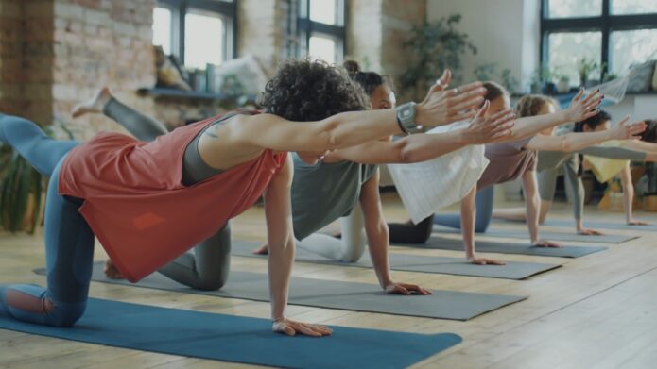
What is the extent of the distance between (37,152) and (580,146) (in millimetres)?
2509

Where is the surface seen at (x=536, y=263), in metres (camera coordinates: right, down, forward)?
(1.01, 0.39, 4.10)

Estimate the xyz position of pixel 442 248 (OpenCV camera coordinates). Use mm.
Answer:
(642, 361, 4746)

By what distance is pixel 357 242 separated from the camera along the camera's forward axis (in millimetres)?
4113

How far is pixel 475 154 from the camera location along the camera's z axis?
13.0ft

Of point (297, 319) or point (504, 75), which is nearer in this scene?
point (297, 319)

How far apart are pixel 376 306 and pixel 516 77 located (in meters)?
6.87

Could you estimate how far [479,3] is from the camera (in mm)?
9594

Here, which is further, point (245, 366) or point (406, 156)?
point (406, 156)

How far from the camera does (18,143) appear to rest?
2.64 m

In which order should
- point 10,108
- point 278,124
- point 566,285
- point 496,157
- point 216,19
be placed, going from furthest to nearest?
1. point 216,19
2. point 10,108
3. point 496,157
4. point 566,285
5. point 278,124

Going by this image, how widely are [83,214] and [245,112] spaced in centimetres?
55

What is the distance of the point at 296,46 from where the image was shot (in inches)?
327

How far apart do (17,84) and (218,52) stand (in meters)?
2.39

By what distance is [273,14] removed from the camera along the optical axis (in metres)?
7.90

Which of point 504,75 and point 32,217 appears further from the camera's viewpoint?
point 504,75

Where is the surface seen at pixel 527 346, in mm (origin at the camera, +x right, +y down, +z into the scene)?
(550, 451, 2342)

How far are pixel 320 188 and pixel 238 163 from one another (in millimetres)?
1328

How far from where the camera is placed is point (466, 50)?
966 centimetres

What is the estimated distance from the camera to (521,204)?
8.39 m

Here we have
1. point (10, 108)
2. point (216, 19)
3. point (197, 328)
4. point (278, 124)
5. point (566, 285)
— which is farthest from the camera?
point (216, 19)

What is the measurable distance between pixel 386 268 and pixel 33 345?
54.1 inches

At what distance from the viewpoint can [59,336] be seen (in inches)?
94.0
